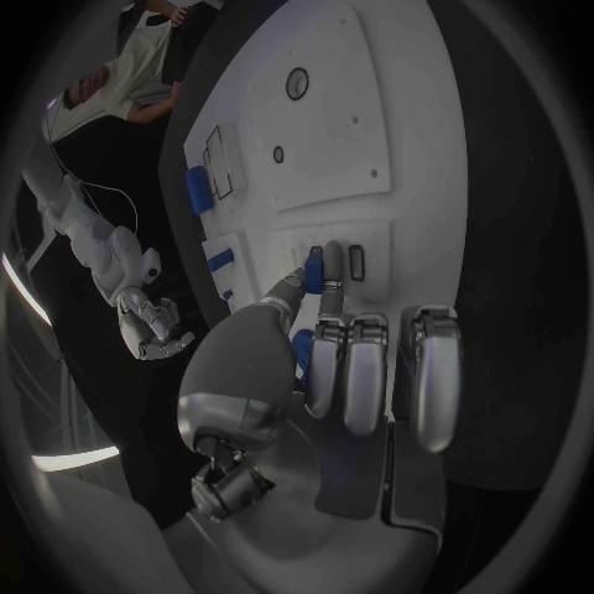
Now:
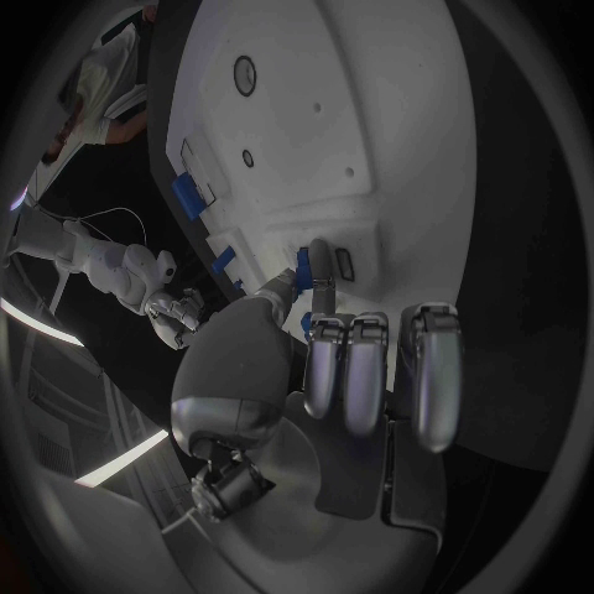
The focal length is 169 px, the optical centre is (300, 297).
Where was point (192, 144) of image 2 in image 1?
[223, 133]
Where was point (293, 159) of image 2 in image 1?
[325, 158]
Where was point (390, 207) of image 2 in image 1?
[402, 209]
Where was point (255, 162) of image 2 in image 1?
[285, 159]
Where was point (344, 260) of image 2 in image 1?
[356, 259]
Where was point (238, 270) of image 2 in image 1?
[231, 279]
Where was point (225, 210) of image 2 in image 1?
[233, 212]
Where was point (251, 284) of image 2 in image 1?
[242, 296]
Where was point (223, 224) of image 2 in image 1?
[226, 227]
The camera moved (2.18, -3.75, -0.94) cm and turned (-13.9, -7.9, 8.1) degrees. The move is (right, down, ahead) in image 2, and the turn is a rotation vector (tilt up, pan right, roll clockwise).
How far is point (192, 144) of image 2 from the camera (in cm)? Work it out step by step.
In image 1: (223, 133)
Lens distortion: too large to triangulate
Depth by eye ≈ 12.5 cm
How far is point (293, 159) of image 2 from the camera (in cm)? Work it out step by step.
In image 1: (325, 158)
Lens distortion: too large to triangulate
Depth by eye ≈ 8.9 cm
